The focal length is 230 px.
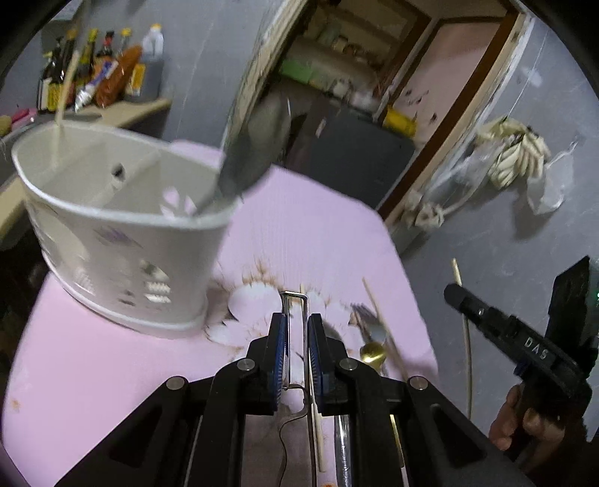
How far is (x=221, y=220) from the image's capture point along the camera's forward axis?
3.83 inches

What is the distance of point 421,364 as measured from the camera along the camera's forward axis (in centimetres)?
25.7

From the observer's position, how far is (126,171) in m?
0.127

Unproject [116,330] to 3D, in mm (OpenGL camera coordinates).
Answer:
(-149, -57, -142)

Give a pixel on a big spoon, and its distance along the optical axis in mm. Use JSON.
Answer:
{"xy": [247, 150], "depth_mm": 95}

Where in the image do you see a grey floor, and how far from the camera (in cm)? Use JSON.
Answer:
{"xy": [487, 244], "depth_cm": 56.9}

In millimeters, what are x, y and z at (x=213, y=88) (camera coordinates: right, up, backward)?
(-241, 505, -505)

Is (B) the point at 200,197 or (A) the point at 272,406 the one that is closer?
(A) the point at 272,406

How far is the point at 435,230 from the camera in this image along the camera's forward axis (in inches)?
32.17

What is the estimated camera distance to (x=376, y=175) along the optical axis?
114.5 cm

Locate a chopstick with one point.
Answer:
(62, 97)

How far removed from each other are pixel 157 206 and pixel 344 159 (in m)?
1.096

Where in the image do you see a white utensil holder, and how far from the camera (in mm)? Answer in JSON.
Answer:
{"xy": [124, 240], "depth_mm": 83}

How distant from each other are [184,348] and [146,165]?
14.3 centimetres

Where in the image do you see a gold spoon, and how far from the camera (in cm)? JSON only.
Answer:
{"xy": [373, 354], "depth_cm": 22.4}

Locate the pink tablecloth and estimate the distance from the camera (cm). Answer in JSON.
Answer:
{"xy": [318, 225], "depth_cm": 35.4}

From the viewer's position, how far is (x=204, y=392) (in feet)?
0.224

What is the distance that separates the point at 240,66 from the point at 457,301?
2.367 feet

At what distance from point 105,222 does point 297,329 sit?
0.187 m

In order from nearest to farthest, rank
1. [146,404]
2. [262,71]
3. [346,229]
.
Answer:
[146,404]
[346,229]
[262,71]

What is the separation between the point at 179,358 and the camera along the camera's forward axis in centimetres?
15.6

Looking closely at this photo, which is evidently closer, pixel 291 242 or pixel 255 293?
pixel 255 293

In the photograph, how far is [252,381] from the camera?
0.241ft
